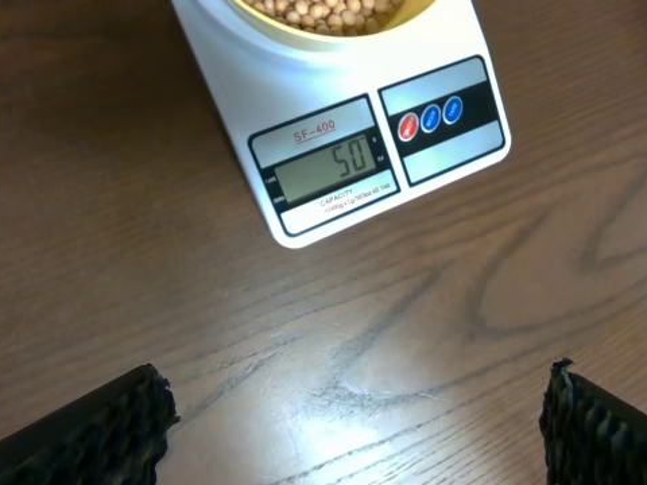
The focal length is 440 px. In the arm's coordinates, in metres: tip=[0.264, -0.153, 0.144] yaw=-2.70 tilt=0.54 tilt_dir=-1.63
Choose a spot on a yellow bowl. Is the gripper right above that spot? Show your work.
Yellow bowl: at (301, 39)
Spot straight below the gripper: (282, 306)
Gap right in the image: about -0.001 m
Gap up in the image: about 0.117 m
Image right, in the arm's axes = (cos(yaw), sin(yaw)) = (cos(-2.70), sin(-2.70)) = (-0.904, -0.427)
Image up, in the arm's axes = (-sin(yaw), cos(yaw)) = (0.427, -0.904)
Move = gap right * image right + gap up * image up = -0.001 * (-0.904, -0.427) + 0.117 * (0.427, -0.904) = (0.051, -0.105) m
Target = tip + move = (0.264, -0.153) + (0.051, -0.105) = (0.315, -0.258) m
Distance to move = sqrt(0.051^2 + (-0.105)^2) = 0.117 m
Lined up (within 0.02 m)? 0.117 >= 0.02, so no
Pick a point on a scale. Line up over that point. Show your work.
Scale: at (364, 119)
Spot straight below the gripper: (282, 306)
Gap right in the image: about 0.038 m
Gap up in the image: about 0.100 m
Image right, in the arm's axes = (cos(yaw), sin(yaw)) = (cos(-2.70), sin(-2.70)) = (-0.904, -0.427)
Image up, in the arm's axes = (-sin(yaw), cos(yaw)) = (0.427, -0.904)
Move = gap right * image right + gap up * image up = 0.038 * (-0.904, -0.427) + 0.100 * (0.427, -0.904) = (0.008, -0.107) m
Target = tip + move = (0.264, -0.153) + (0.008, -0.107) = (0.272, -0.260) m
Distance to move = sqrt(0.008^2 + (-0.107)^2) = 0.107 m
Lined up before moving (within 0.02 m)? 0.107 >= 0.02, so no
